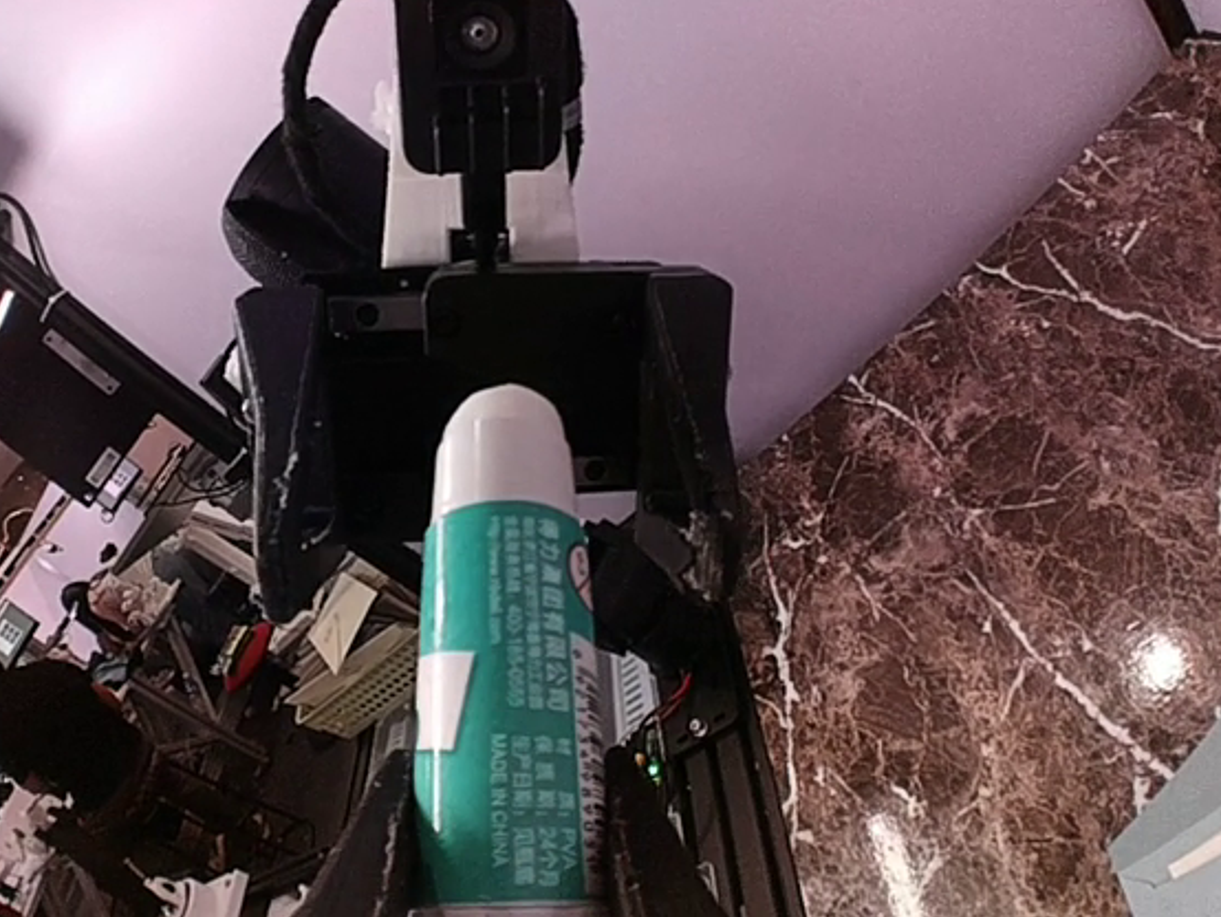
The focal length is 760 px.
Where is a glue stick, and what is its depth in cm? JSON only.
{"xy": [510, 774], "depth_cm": 7.4}
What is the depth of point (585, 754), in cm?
8.0
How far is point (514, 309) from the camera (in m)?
0.175
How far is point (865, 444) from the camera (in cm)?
58.0
